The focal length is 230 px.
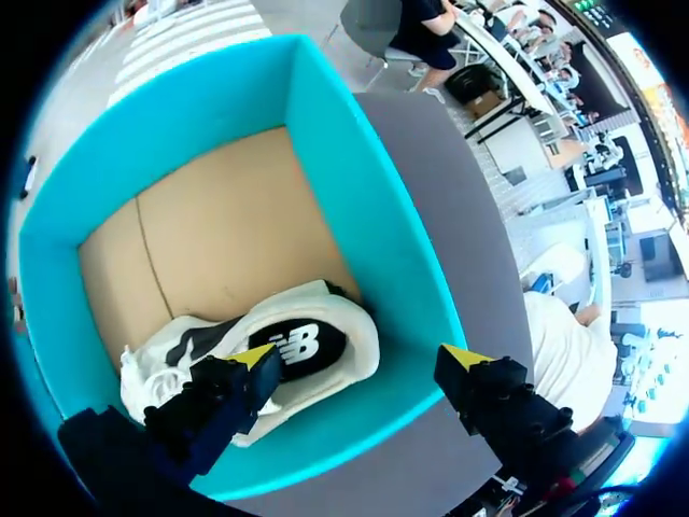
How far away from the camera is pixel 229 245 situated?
8.19 inches

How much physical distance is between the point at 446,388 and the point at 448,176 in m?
0.330

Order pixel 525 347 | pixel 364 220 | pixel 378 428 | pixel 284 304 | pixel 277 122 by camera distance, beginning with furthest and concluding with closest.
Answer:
pixel 525 347
pixel 277 122
pixel 364 220
pixel 284 304
pixel 378 428

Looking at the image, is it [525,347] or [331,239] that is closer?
[331,239]

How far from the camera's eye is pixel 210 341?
0.128 meters

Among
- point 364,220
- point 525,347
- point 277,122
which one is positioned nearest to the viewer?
point 364,220

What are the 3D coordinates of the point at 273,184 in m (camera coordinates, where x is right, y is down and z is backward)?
(-0.094, -0.089, -0.227)

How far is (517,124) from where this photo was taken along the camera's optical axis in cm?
118.1

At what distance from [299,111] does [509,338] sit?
496 mm

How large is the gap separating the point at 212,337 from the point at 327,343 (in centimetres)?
9.9

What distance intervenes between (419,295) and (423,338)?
1.78 inches

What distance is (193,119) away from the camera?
134 mm

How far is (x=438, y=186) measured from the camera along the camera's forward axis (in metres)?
0.318

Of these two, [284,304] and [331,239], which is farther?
[331,239]

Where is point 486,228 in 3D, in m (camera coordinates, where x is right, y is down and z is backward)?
(0.222, -0.064, -0.351)

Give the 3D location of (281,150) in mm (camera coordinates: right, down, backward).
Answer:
(-91, -134, -230)

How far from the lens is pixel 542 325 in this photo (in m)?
0.513

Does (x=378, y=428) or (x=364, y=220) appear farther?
(x=364, y=220)

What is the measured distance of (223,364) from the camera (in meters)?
0.072

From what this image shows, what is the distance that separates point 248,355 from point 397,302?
0.127 metres

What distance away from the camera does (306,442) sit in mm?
122

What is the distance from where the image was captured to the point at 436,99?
34.5 cm

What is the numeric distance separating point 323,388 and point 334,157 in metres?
0.176
